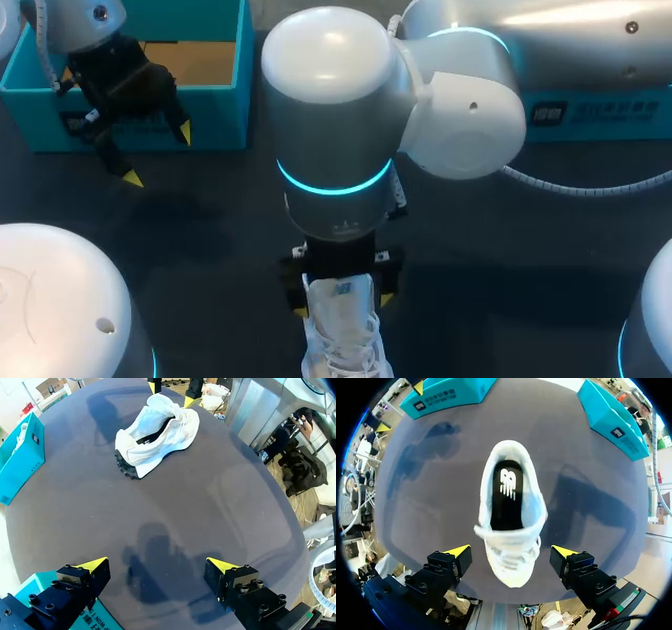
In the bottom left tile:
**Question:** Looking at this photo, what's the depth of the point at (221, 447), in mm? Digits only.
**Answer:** 375

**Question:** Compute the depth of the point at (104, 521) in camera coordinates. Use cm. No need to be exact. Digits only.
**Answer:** 28

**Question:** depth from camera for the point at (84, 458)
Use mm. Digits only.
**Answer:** 334

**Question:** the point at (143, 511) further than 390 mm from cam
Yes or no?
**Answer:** no

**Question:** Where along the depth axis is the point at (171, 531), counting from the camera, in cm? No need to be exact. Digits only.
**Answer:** 29

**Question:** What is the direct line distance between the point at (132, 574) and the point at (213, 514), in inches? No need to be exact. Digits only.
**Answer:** 9

